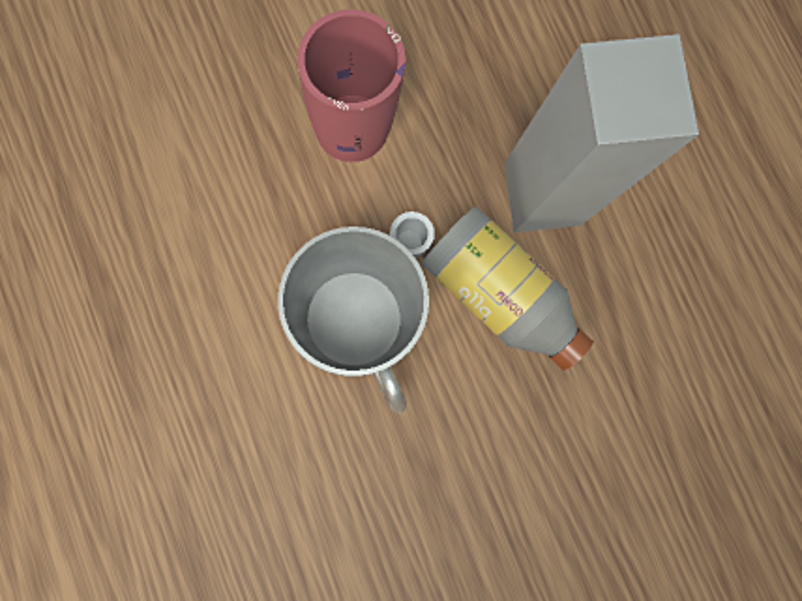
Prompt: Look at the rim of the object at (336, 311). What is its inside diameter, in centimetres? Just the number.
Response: 8.6

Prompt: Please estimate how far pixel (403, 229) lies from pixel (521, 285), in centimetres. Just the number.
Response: 10.6

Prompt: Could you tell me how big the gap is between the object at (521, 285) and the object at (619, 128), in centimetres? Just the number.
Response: 1.7

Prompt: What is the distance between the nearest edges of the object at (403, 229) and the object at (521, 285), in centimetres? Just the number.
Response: 0.4

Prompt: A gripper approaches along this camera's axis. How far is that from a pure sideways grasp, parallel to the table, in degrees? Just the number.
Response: 80

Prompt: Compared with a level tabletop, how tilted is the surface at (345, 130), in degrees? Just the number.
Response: 88

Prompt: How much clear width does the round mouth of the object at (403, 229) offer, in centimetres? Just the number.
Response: 2.4

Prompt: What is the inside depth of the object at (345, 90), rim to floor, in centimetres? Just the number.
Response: 9.8

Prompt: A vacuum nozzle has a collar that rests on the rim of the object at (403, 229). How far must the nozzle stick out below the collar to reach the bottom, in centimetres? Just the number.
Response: 2.9

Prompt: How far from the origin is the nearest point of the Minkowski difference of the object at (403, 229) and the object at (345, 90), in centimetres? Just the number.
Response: 5.7

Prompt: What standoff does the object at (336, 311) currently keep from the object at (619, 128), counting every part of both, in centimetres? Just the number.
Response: 9.7

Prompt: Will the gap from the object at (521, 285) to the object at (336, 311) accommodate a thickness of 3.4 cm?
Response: No.

